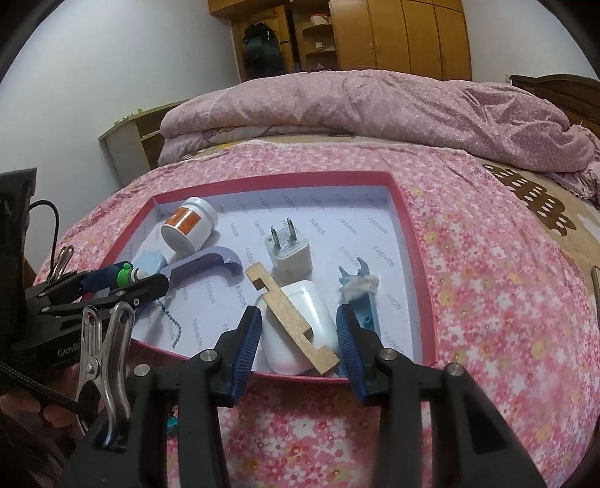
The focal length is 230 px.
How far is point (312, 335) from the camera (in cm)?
11.0
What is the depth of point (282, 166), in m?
0.355
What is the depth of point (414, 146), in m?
0.387
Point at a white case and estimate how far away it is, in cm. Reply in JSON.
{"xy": [315, 312], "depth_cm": 11.8}
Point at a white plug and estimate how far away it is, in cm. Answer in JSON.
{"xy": [289, 252], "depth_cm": 14.9}
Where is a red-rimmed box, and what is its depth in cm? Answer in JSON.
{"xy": [409, 233], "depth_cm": 15.1}
